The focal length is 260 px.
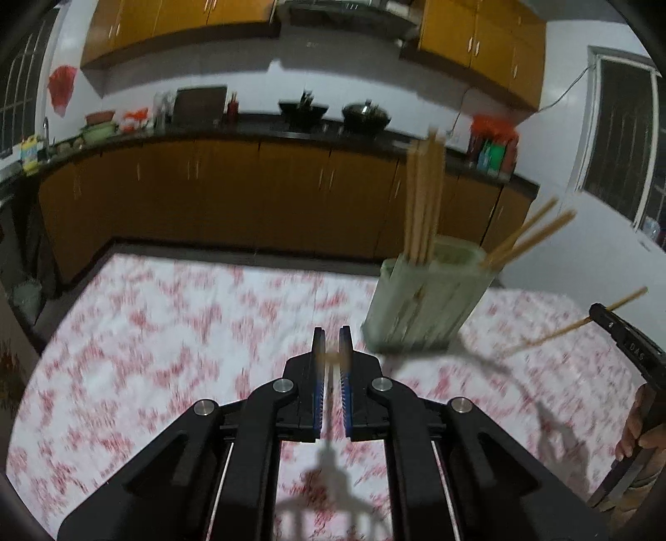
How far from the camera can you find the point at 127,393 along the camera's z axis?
0.19 m

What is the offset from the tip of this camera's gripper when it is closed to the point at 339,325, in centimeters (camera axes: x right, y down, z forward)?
(1.0, 4.1, 22.1)

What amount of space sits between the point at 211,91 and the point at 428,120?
1648mm

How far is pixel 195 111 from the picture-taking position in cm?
141.8

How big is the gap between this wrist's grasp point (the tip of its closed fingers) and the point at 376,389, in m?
0.06

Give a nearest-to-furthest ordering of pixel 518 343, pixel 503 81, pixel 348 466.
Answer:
pixel 348 466, pixel 518 343, pixel 503 81

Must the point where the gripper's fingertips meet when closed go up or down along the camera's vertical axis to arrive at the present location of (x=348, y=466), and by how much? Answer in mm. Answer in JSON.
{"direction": "down", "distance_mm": 151}

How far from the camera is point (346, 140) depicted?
49.04 inches

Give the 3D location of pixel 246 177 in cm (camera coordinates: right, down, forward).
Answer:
(-46.7, -50.8, 128.6)

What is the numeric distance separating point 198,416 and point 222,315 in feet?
0.94

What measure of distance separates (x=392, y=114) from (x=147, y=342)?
6.513ft

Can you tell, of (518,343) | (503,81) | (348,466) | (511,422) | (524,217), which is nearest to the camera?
(348,466)

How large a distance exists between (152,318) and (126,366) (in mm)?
85

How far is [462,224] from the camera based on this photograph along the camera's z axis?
1550mm

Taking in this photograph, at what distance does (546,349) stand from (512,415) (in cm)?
21.5

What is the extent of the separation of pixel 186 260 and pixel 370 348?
145.4cm

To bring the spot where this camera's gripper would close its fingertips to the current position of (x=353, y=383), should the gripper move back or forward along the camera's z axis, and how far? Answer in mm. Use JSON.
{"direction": "back", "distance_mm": 49}

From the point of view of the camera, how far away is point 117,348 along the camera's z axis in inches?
9.05

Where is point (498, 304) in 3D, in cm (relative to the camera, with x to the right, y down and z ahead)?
(35.7, 7.3, 46.4)

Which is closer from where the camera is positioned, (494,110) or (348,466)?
(348,466)

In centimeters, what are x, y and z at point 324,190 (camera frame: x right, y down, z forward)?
(-4.0, -44.3, 137.5)

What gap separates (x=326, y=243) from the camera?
156.3cm

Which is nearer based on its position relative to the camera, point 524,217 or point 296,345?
point 296,345

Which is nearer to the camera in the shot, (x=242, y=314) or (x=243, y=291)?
(x=242, y=314)

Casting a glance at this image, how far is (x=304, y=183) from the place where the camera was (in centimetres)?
134.3

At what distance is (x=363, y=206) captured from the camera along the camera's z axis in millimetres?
1445

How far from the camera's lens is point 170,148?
1122mm
